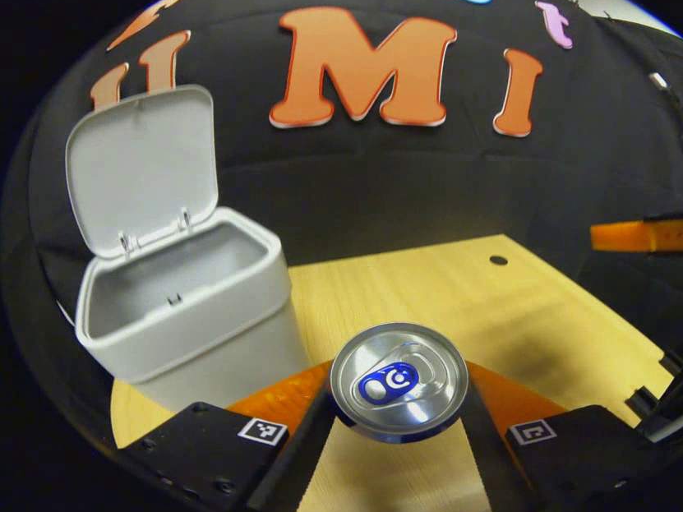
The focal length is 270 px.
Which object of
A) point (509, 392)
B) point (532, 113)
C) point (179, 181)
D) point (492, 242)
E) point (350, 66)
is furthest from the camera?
point (492, 242)

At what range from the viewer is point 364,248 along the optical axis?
70.0cm

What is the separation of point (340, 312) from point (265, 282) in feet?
1.239

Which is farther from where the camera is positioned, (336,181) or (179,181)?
(336,181)

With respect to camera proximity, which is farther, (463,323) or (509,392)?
(463,323)

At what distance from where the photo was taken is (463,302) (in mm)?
546

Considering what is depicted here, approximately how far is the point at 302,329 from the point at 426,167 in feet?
1.637

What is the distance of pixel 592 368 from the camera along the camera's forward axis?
297 millimetres

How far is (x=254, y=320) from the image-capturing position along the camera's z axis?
210mm

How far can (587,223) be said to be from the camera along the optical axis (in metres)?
0.643

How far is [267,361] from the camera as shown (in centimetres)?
24.5

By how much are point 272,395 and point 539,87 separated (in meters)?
0.872

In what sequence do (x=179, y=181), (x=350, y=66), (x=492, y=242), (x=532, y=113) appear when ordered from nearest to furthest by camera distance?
(x=179, y=181), (x=350, y=66), (x=532, y=113), (x=492, y=242)

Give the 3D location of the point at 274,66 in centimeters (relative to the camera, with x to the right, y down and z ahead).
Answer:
(-15.0, -39.1, 36.0)

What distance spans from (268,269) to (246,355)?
0.097 meters

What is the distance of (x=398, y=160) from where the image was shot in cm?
54.2

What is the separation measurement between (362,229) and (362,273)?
0.127 m

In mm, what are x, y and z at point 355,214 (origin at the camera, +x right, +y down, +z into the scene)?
(31, -113, 620)

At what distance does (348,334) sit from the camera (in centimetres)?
50.8

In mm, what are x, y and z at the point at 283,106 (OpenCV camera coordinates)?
(-127, -316, 418)

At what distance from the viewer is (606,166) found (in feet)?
1.559

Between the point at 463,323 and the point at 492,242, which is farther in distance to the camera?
the point at 492,242

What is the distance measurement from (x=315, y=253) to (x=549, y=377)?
24.67 inches
